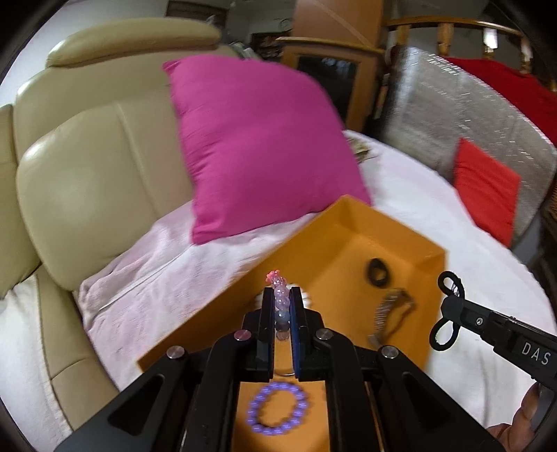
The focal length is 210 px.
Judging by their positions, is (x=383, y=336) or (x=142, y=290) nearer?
(x=383, y=336)

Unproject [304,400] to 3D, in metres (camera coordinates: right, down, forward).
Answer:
(0.025, 0.153, 0.158)

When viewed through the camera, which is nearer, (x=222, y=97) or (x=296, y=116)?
(x=222, y=97)

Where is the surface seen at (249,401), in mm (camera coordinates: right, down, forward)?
(-27, 154, 157)

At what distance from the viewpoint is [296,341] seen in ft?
0.251

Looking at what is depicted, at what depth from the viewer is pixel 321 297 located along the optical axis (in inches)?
10.04

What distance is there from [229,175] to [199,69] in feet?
0.711

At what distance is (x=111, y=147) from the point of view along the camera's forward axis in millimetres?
241

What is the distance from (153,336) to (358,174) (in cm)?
47.6

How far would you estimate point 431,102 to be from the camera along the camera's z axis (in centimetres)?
63.4

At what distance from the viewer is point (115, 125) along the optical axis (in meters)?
0.241

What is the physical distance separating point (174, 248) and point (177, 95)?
0.833 feet

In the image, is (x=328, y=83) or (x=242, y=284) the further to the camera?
(x=328, y=83)

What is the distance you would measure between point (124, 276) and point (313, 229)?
28.2 cm

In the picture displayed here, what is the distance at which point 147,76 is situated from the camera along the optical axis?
30.5 centimetres

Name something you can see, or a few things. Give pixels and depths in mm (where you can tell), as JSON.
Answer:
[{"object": "red rectangular cushion", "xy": [485, 194]}, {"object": "silver foil-looking panel", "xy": [463, 115]}, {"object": "cream leather sofa", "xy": [87, 181]}, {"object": "big magenta square fabric cushion", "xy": [257, 146], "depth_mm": 282}]

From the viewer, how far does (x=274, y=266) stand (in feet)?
0.821

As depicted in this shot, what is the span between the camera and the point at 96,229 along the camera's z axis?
0.240 metres
